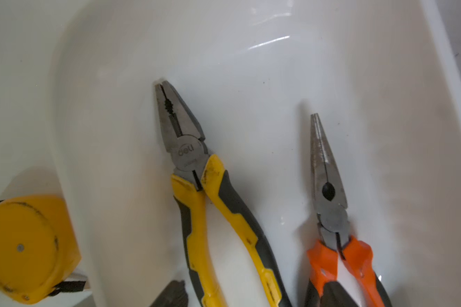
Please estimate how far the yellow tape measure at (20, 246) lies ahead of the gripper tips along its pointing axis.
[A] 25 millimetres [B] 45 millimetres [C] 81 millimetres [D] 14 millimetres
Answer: B
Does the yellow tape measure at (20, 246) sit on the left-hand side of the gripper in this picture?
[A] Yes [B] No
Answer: A
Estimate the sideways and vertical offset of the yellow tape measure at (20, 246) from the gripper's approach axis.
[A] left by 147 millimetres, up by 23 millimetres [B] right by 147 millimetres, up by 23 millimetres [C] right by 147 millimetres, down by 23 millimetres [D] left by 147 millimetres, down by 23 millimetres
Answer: D
